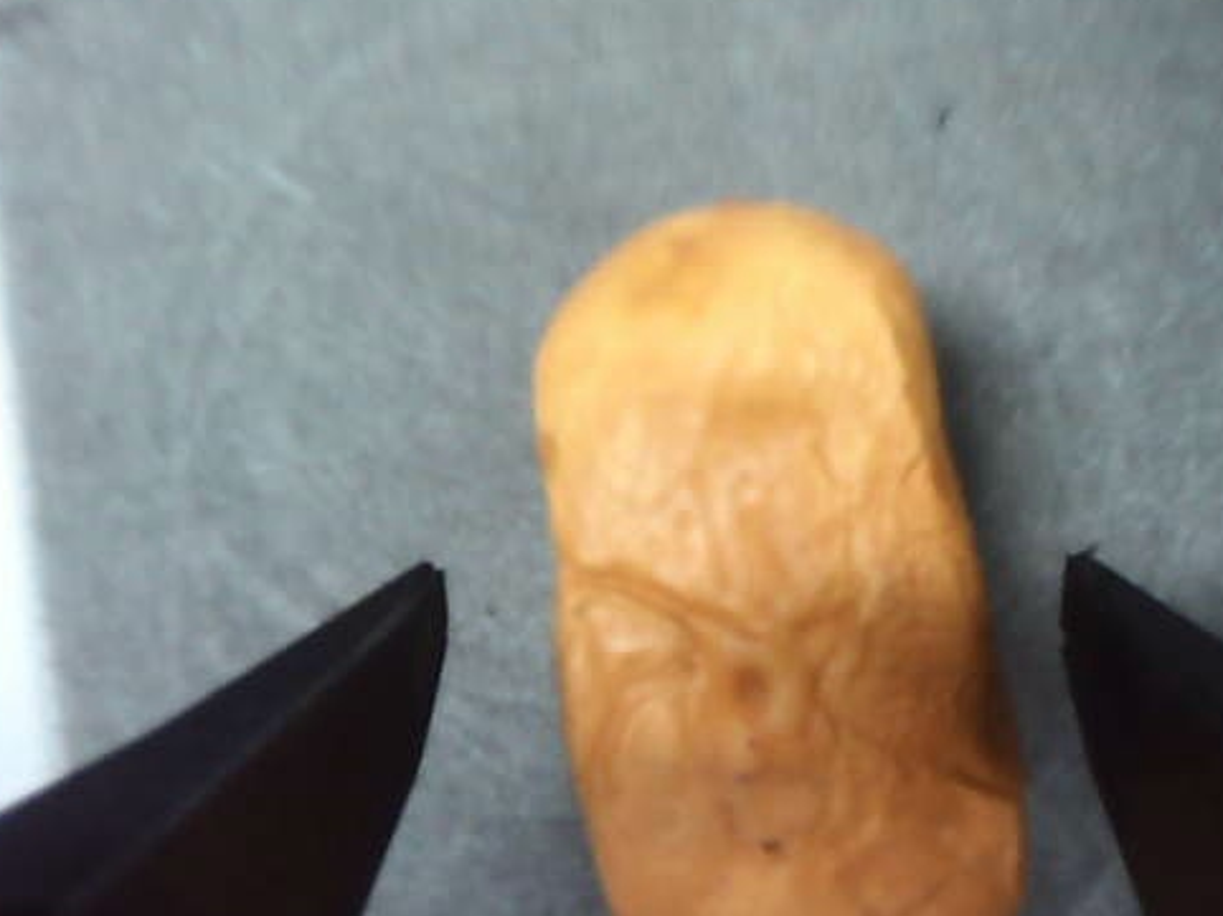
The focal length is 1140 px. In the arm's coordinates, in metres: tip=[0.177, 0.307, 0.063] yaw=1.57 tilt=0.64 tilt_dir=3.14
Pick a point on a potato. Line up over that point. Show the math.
Potato: pixel (775, 582)
Going straight down, the gripper lands at: (762, 598)
Error right in the picture ≈ 0.000 m
Error up in the picture ≈ 0.001 m
Picture right, in the arm's axes = (cos(yaw), sin(yaw)) = (cos(1.57), sin(1.57)) = (0.001, 1.000)
Picture up, in the arm's axes = (-sin(yaw), cos(yaw)) = (-1.000, 0.001)
Move = error right · picture right + error up · picture up = 0.000 · (0.001, 1.000) + 0.001 · (-1.000, 0.001) = (-0.001, 0.000) m
Goal = tip + move = (0.177, 0.307) + (-0.001, 0.000) = (0.176, 0.307) m
Length of the move = √((-0.001)² + 0.000²) = 0.001 m
Lined up already (within 0.02 m)? 0.001 < 0.02, so yes
